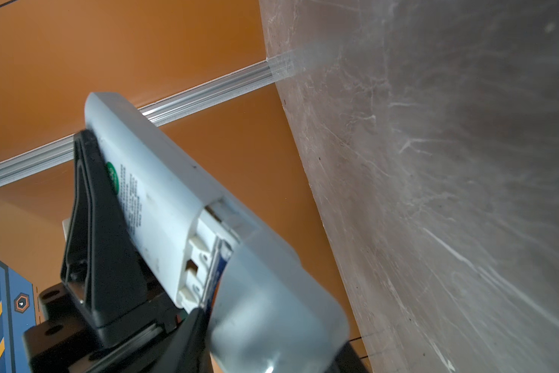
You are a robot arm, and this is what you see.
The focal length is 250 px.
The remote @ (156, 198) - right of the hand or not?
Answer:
no
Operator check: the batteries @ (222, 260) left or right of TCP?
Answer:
left
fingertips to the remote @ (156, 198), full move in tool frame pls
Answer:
left by 0.036 m / up by 0.039 m / forward by 0.018 m
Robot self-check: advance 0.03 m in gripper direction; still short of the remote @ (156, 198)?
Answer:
no
